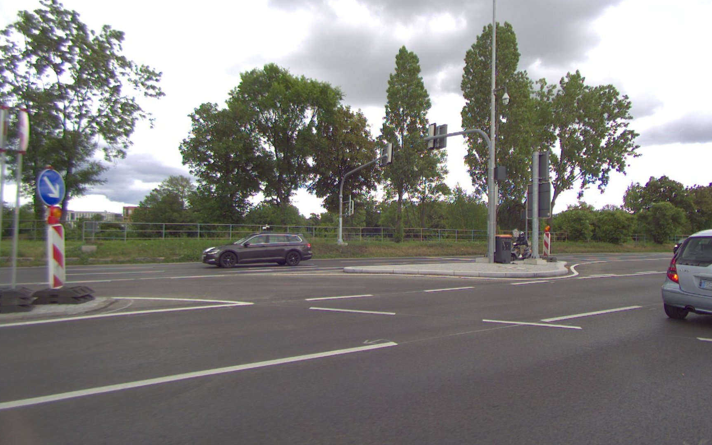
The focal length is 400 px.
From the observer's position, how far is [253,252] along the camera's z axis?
17372 mm

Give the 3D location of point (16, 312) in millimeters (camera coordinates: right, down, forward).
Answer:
(-5160, 1320, 6355)

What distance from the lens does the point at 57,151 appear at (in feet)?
87.7

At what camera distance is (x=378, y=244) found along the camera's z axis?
30.2m

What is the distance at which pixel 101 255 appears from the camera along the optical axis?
842 inches

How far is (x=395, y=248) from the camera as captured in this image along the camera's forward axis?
30164 mm

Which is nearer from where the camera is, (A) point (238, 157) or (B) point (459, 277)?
(B) point (459, 277)

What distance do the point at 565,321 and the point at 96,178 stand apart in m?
30.3

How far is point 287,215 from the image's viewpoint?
35305 mm

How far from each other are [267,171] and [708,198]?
2962 inches

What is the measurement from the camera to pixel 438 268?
1294 cm

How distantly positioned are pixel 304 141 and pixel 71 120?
54.8ft

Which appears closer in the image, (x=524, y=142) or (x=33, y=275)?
(x=33, y=275)

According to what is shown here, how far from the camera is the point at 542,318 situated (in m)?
6.77

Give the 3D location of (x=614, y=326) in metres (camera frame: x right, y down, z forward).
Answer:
(4.10, 1.59, 6.25)

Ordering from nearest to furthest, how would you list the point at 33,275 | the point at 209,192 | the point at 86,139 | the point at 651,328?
the point at 651,328, the point at 33,275, the point at 86,139, the point at 209,192

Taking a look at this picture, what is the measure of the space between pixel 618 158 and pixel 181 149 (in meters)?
43.4

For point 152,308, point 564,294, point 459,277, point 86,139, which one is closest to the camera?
point 152,308

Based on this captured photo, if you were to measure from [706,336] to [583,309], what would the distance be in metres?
1.97

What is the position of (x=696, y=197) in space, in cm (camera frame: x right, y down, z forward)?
(5876, -418, 6763)

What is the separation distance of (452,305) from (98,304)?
6446 mm

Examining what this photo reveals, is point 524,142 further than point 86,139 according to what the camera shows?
Yes

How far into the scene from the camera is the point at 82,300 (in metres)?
7.08
